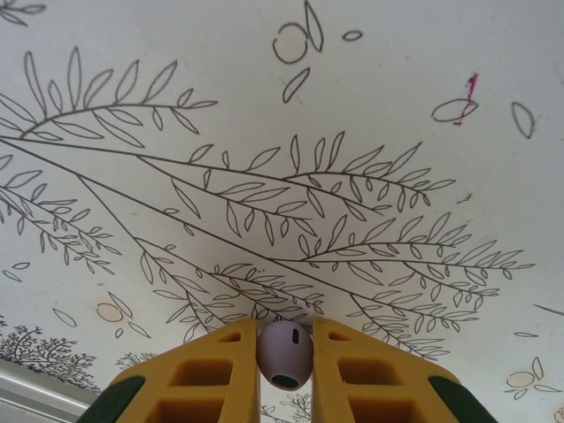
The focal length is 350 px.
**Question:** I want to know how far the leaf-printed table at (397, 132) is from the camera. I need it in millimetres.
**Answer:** Depth: 63 millimetres.

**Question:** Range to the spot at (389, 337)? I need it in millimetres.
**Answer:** 94 millimetres, roughly.

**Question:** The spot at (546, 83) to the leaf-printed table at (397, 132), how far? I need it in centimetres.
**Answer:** About 2.4 centimetres.

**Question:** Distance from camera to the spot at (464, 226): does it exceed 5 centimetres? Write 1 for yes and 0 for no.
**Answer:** 1

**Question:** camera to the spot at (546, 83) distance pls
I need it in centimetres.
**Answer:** Its depth is about 5.7 centimetres.

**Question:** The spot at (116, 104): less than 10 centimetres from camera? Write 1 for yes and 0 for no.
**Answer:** 1

